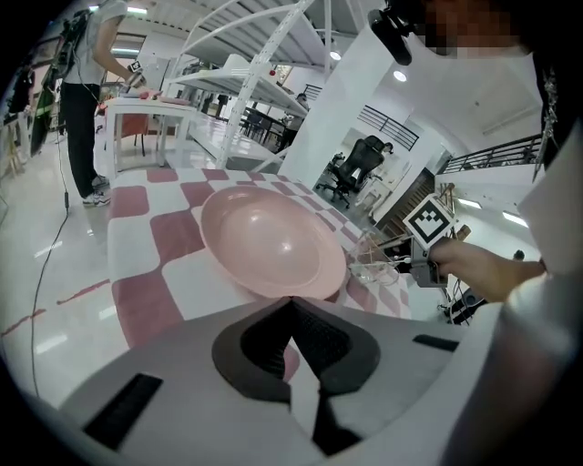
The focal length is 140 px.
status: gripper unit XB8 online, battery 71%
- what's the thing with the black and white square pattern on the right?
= It's a fiducial marker tag mounted on a hand-held gripper.
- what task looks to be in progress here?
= Handling tableware with hand-held grippers
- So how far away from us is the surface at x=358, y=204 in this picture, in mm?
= 2894
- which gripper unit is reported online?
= The gripper unit online is XB8.
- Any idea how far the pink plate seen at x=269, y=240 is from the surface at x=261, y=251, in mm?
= 31
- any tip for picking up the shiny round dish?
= Grip the rim gently, keep it level
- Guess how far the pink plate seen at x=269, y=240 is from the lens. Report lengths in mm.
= 235
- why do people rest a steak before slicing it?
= Resting helps the meat hold onto its juices when it's cut.
